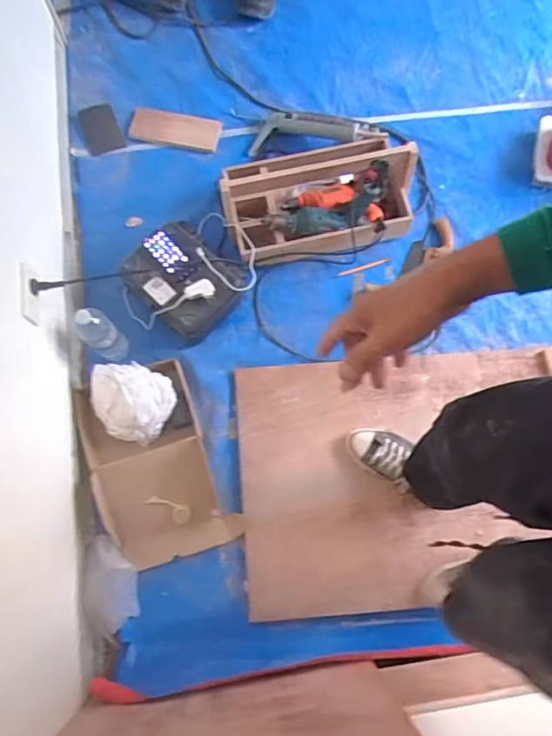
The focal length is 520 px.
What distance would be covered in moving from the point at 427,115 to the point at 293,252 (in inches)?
24.74

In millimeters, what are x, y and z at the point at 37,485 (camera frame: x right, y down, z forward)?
(-527, 260, 1145)

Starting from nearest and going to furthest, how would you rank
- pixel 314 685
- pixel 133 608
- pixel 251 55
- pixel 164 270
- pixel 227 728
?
pixel 227 728, pixel 314 685, pixel 133 608, pixel 164 270, pixel 251 55

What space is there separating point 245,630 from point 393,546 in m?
0.389

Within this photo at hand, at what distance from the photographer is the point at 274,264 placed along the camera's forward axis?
1.376 m

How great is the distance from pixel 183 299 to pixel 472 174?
88.8 cm

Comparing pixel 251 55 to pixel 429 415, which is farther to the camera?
pixel 251 55

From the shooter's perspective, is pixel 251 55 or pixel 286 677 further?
pixel 251 55

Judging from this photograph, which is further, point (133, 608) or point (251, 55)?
point (251, 55)

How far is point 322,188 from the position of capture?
138.1 centimetres

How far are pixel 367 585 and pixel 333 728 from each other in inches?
17.06

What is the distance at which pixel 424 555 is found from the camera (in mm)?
1210

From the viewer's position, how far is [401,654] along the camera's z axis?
1.107 metres

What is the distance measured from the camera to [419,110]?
5.146 ft

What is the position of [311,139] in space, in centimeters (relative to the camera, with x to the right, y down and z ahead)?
(9.8, -63.4, 144.1)

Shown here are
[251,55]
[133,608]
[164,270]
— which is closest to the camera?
[133,608]

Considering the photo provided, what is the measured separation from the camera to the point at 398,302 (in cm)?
45.8

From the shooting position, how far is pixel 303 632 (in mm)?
1157

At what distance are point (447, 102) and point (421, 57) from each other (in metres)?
0.157

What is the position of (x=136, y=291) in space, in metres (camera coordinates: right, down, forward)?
(-0.358, -0.195, 1.329)

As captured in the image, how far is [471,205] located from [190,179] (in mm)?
802

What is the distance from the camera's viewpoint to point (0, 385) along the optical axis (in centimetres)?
118.4

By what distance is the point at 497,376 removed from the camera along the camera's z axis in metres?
1.329
